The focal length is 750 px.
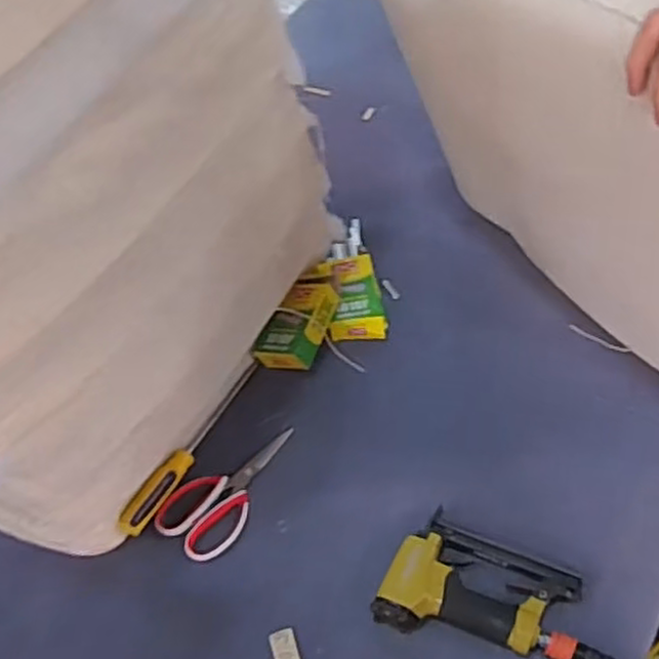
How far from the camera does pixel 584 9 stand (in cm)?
60.6

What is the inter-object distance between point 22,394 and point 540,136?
0.540 m

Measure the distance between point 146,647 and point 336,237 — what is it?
23.00 inches

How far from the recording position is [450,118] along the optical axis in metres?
0.911

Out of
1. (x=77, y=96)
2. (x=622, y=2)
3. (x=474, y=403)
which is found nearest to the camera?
(x=622, y=2)

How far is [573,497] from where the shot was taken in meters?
0.836

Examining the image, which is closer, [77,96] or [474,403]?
[77,96]

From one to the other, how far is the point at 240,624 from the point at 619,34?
653 mm

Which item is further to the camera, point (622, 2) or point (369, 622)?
point (369, 622)

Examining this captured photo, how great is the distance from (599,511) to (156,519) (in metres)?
0.514

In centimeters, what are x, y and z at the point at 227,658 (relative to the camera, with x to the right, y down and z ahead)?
(-10.4, 34.1, 75.3)

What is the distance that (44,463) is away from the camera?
2.395 ft

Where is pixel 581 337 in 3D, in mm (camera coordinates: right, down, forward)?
(336, 12, 954)

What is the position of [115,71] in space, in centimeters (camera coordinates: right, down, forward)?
(-16.7, -20.4, 67.7)

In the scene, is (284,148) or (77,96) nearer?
(77,96)

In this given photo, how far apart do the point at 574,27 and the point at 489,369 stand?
0.454 m

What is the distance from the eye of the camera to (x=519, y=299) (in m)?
1.013

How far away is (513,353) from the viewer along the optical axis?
0.967 meters

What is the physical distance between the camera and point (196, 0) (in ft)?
2.404

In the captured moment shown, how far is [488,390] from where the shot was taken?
94.6 cm

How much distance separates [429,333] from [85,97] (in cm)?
50.9

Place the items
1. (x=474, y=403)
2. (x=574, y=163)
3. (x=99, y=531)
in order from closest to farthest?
(x=574, y=163)
(x=99, y=531)
(x=474, y=403)

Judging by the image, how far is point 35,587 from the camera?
85.4 cm
